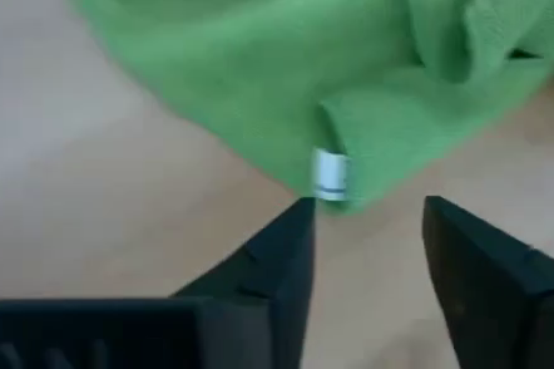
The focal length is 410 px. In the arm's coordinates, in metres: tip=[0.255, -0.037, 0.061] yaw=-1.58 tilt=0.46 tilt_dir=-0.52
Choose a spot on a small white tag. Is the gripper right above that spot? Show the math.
Small white tag: pixel (330, 162)
Where the gripper would land: (312, 197)
Offset right in the picture ≈ 0.004 m
Offset up in the picture ≈ 0.015 m
Picture right, in the arm's axes = (cos(yaw), sin(yaw)) = (cos(-1.58), sin(-1.58)) = (-0.009, -1.000)
Picture up, in the arm's axes = (-sin(yaw), cos(yaw)) = (1.000, -0.009)
Move = offset right * picture right + offset up * picture up = 0.004 * (-0.009, -1.000) + 0.015 * (1.000, -0.009) = (0.015, -0.004) m
New position = tip + move = (0.255, -0.037) + (0.015, -0.004) = (0.270, -0.041) m
Distance to move = sqrt(0.015^2 + (-0.004)^2) = 0.016 m
Lined up (within 0.02 m)? 0.016 < 0.02, so yes
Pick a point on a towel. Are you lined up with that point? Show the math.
Towel: pixel (350, 35)
Where the gripper would land: (312, 197)
Offset right in the picture ≈ 0.011 m
Offset up in the picture ≈ 0.066 m
Picture right, in the arm's axes = (cos(yaw), sin(yaw)) = (cos(-1.58), sin(-1.58)) = (-0.009, -1.000)
Picture up, in the arm's axes = (-sin(yaw), cos(yaw)) = (1.000, -0.009)
Move = offset right * picture right + offset up * picture up = 0.011 * (-0.009, -1.000) + 0.066 * (1.000, -0.009) = (0.066, -0.012) m
New position = tip + move = (0.255, -0.037) + (0.066, -0.012) = (0.321, -0.049) m
Distance to move = sqrt(0.066^2 + (-0.012)^2) = 0.067 m
Lined up (within 0.02 m)? 0.067 >= 0.02, so no
